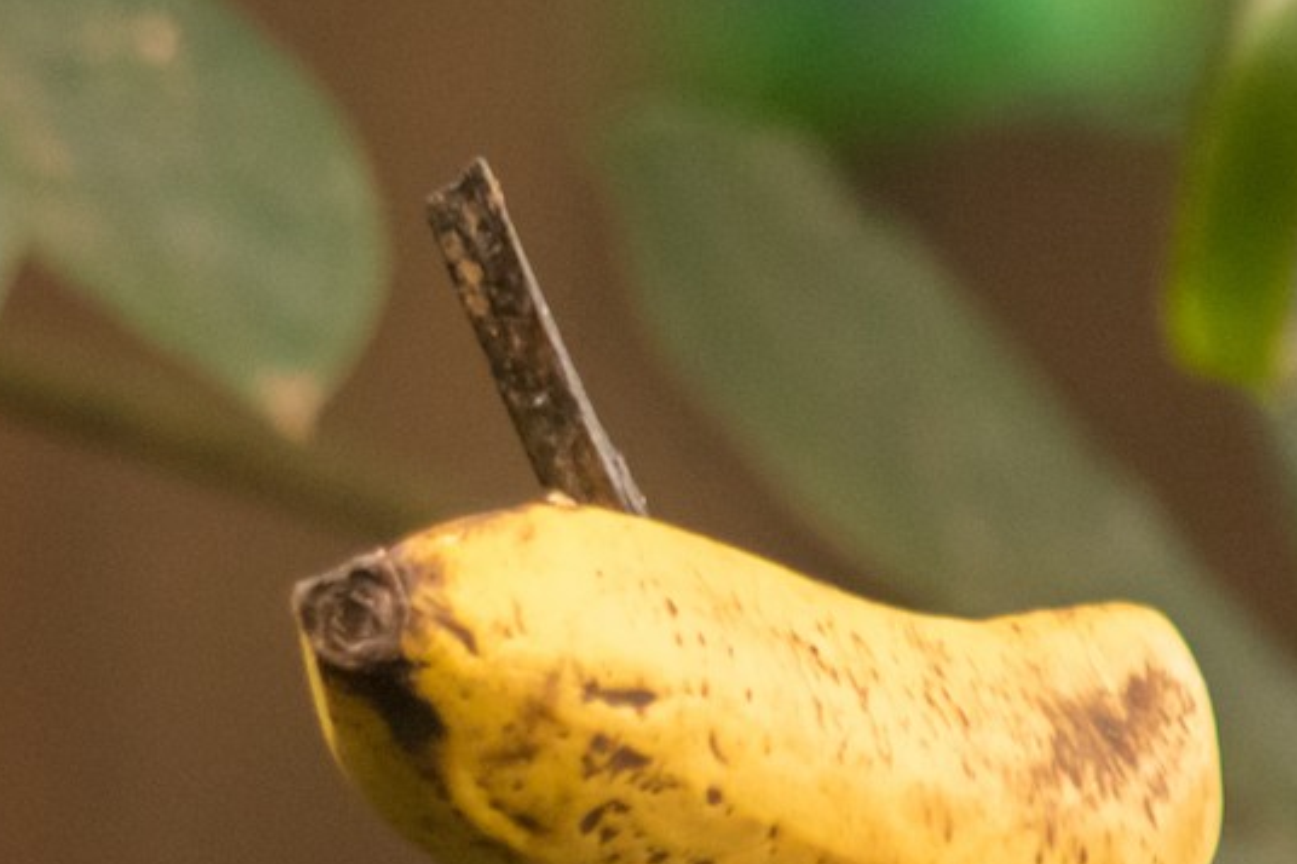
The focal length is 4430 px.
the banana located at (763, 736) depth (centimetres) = 57
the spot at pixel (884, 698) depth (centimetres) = 58
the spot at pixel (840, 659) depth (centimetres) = 58
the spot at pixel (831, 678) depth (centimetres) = 58
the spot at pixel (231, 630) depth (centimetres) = 75
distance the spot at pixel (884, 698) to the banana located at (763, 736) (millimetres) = 23
